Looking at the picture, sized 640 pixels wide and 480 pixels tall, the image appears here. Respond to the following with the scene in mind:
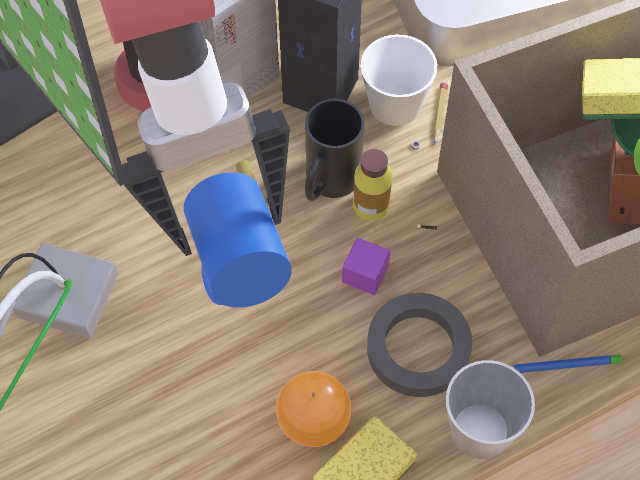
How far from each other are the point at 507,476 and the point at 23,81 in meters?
0.996

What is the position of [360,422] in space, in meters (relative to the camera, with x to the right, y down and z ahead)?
(0.044, 0.196, 1.323)

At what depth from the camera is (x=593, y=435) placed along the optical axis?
201.3cm

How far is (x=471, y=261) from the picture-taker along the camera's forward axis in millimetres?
1414

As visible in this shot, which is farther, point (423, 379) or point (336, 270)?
point (336, 270)

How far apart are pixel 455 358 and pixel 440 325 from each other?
0.185ft

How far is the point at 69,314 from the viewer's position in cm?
135.0

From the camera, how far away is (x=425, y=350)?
53.62 inches

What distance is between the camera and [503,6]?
158.4 centimetres

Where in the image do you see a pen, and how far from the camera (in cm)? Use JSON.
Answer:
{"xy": [568, 363], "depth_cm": 134.4}

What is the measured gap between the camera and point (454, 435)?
1.276 meters

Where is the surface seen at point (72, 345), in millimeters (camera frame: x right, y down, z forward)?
(-275, 117, 1365)

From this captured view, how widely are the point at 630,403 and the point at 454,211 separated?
0.757m

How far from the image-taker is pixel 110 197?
57.27 inches

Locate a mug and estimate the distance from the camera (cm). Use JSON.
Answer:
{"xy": [236, 241], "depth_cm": 106.6}

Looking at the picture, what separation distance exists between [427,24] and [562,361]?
17.37 inches

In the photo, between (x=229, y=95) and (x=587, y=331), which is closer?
(x=229, y=95)

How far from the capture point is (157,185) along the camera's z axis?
101.8 cm

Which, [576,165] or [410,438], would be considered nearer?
[410,438]
